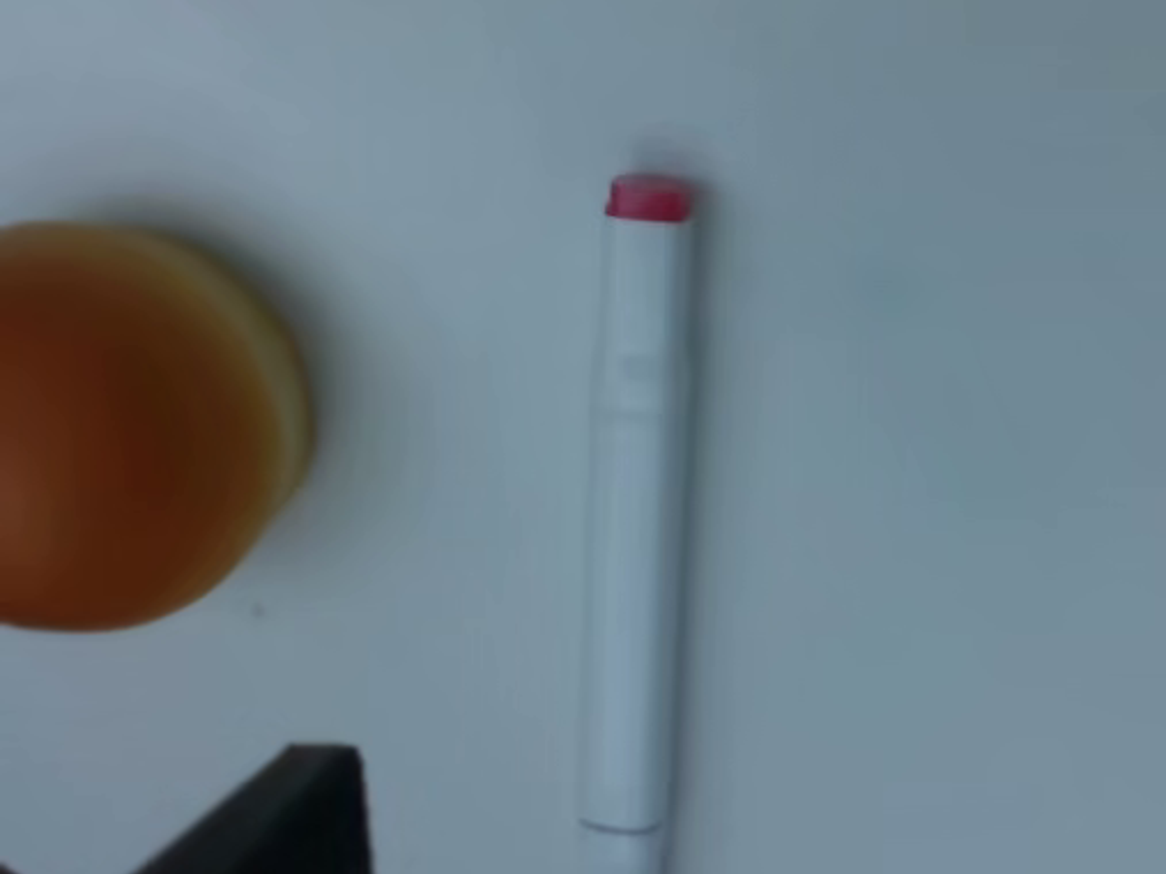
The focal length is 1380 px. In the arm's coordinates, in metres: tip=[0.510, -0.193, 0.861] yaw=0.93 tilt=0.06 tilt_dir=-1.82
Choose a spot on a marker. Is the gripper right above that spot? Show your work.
Marker: at (633, 592)
Spot straight below the gripper: (795, 342)
Offset right in the picture ≈ -0.028 m
Offset up in the picture ≈ -0.042 m
Picture right, in the arm's axes = (cos(yaw), sin(yaw)) = (cos(0.93), sin(0.93)) = (0.598, 0.802)
Picture up, in the arm's axes = (-sin(yaw), cos(yaw)) = (-0.802, 0.598)
Move = offset right × picture right + offset up × picture up = -0.028 × (0.598, 0.802) + (-0.042) × (-0.802, 0.598) = (0.017, -0.048) m
Goal = tip + move = (0.510, -0.193) + (0.017, -0.048) = (0.527, -0.241) m
Distance to move = √(0.017² + (-0.048)²) = 0.051 m
Lined up (within 0.02 m)? 0.051 ≥ 0.02, so no
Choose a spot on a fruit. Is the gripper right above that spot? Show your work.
Fruit: at (129, 422)
Spot straight below the gripper: (795, 342)
Offset right in the picture ≈ -0.096 m
Offset up in the picture ≈ 0.000 m
Picture right, in the arm's axes = (cos(yaw), sin(yaw)) = (cos(0.93), sin(0.93)) = (0.598, 0.802)
Picture up, in the arm's axes = (-sin(yaw), cos(yaw)) = (-0.802, 0.598)
Move = offset right × picture right + offset up × picture up = -0.096 × (0.598, 0.802) + 0.000 × (-0.802, 0.598) = (-0.057, -0.077) m
Goal = tip + move = (0.510, -0.193) + (-0.057, -0.077) = (0.453, -0.270) m
Distance to move = √((-0.057)² + (-0.077)²) = 0.096 m
Lined up (within 0.02 m)? 0.096 ≥ 0.02, so no
